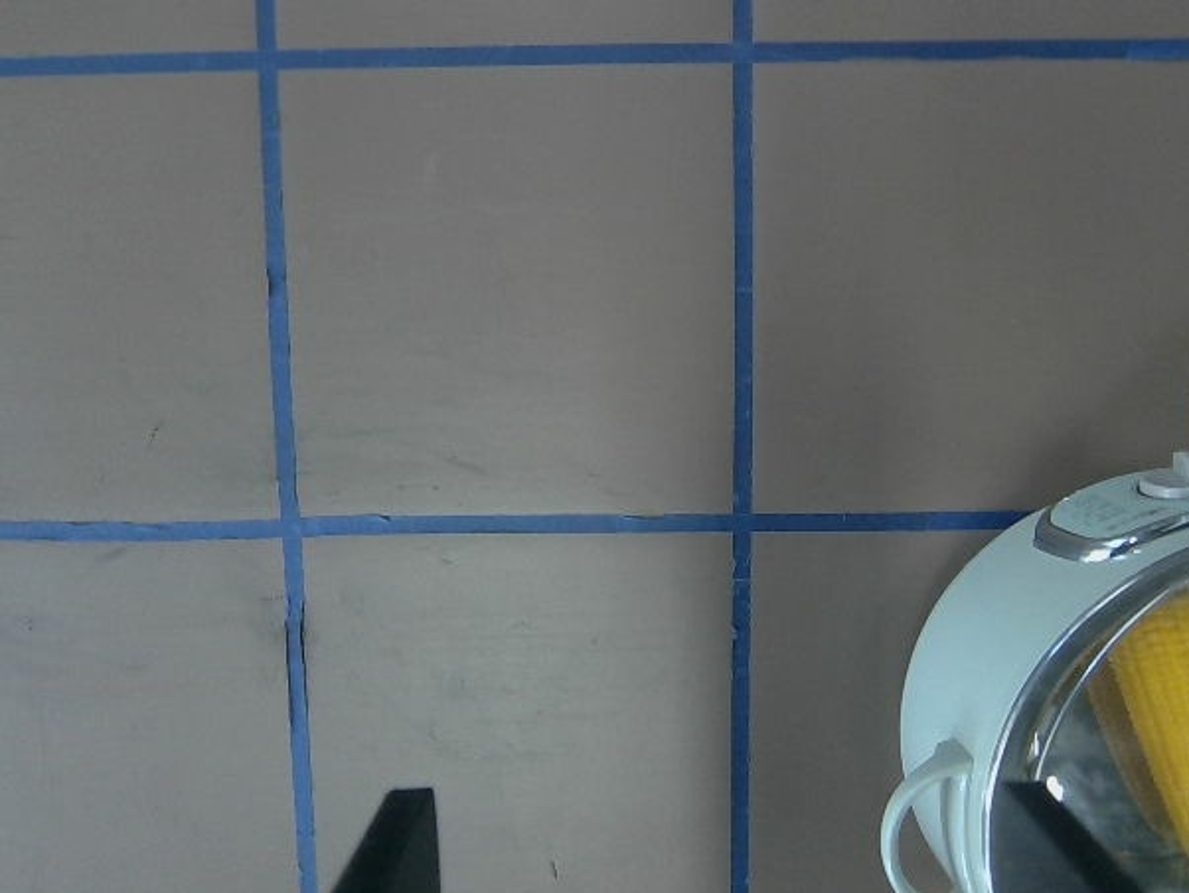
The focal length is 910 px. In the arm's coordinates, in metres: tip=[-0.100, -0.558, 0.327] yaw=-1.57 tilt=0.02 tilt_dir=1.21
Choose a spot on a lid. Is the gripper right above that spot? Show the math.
Lid: at (1138, 731)
Going straight down, the gripper lands at: (674, 525)
Error right in the image ≈ 0.212 m
Error up in the image ≈ -0.087 m
Image right, in the arm's axes = (cos(yaw), sin(yaw)) = (cos(-1.57), sin(-1.57)) = (0.001, -1.000)
Image up, in the arm's axes = (-sin(yaw), cos(yaw)) = (1.000, 0.001)
Move = error right × image right + error up × image up = 0.212 × (0.001, -1.000) + (-0.087) × (1.000, 0.001) = (-0.087, -0.212) m
New position = tip + move = (-0.100, -0.558) + (-0.087, -0.212) = (-0.187, -0.770) m
Length of the move = √((-0.087)² + (-0.212)²) = 0.229 m
Lined up (within 0.02 m)? 0.229 ≥ 0.02, so no
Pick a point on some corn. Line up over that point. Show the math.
Corn: at (1178, 662)
Going straight down, the gripper lands at: (674, 525)
Error right in the image ≈ 0.215 m
Error up in the image ≈ -0.048 m
Image right, in the arm's axes = (cos(yaw), sin(yaw)) = (cos(-1.57), sin(-1.57)) = (0.001, -1.000)
Image up, in the arm's axes = (-sin(yaw), cos(yaw)) = (1.000, 0.001)
Move = error right × image right + error up × image up = 0.215 × (0.001, -1.000) + (-0.048) × (1.000, 0.001) = (-0.048, -0.215) m
New position = tip + move = (-0.100, -0.558) + (-0.048, -0.215) = (-0.148, -0.773) m
Length of the move = √((-0.048)² + (-0.215)²) = 0.220 m
Lined up before moving (within 0.02 m)? 0.220 ≥ 0.02, so no
